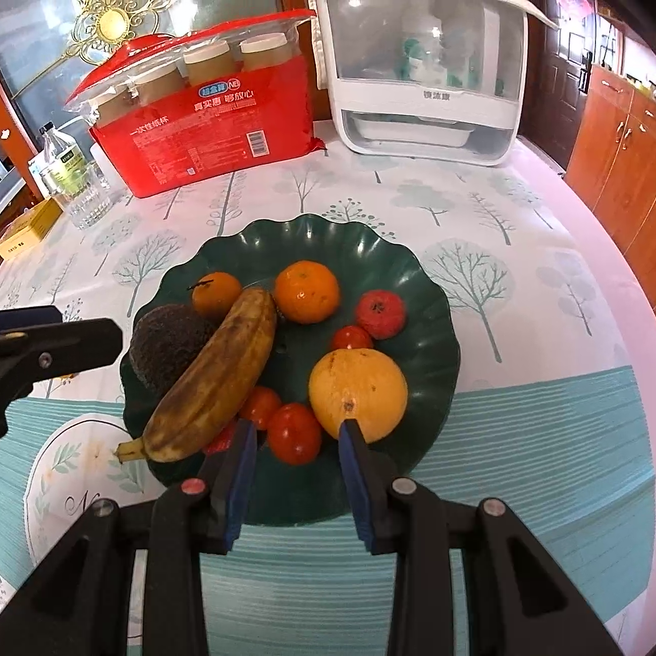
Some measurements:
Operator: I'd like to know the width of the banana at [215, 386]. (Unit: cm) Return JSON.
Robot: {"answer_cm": 3.5}
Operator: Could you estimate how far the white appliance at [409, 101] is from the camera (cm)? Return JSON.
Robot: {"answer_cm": 25.1}
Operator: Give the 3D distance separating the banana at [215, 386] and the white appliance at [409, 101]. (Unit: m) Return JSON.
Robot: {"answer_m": 0.360}
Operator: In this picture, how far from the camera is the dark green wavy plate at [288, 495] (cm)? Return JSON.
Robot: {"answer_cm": 15.9}
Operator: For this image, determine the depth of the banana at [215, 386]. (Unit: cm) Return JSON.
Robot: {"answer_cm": 14.8}
